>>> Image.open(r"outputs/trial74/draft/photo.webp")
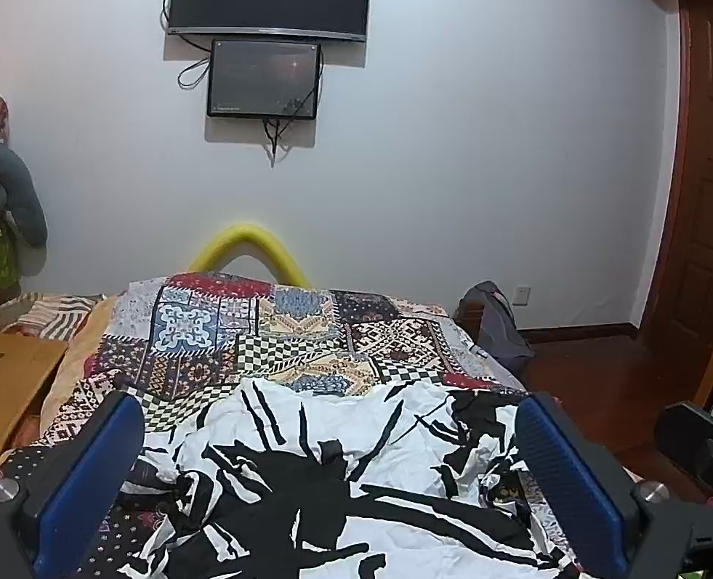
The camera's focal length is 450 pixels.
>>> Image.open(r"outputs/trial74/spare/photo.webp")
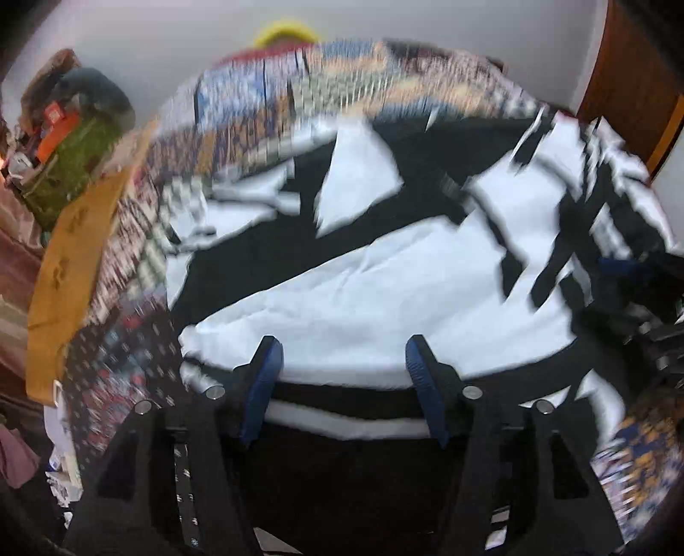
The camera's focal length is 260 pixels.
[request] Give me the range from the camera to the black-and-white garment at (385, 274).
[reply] 0.14 metres
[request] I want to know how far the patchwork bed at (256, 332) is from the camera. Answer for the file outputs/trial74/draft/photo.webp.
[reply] 0.89 metres
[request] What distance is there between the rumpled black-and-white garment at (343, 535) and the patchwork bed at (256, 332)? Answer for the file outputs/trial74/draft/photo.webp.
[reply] 0.58 metres
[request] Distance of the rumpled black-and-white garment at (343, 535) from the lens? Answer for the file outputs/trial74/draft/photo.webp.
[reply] 0.35 metres
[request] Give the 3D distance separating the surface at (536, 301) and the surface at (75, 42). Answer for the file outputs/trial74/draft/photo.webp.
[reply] 2.35 metres
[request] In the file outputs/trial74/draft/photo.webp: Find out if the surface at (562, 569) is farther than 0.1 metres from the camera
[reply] Yes
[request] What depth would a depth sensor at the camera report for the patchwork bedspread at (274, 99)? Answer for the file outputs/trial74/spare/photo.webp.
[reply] 0.33 metres
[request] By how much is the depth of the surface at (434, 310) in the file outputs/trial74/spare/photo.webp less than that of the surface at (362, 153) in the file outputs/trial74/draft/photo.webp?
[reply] 1.54 metres
